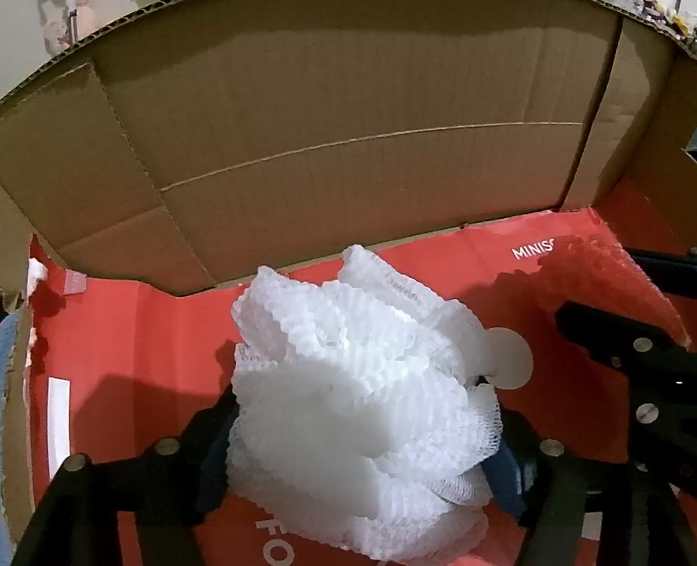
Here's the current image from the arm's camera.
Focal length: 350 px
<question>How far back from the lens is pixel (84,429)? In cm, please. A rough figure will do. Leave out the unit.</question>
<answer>10</answer>
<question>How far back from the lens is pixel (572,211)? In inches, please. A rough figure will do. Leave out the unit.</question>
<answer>8</answer>
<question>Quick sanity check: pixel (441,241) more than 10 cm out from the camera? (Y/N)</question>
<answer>Y</answer>
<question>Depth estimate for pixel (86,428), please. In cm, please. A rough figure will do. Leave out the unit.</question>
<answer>10</answer>
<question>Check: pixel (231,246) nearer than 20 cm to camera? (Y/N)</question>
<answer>Y</answer>
